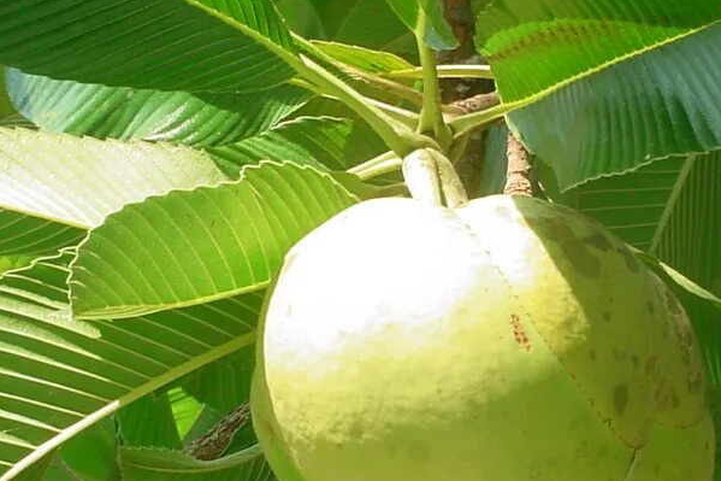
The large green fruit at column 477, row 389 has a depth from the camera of 0.420m.
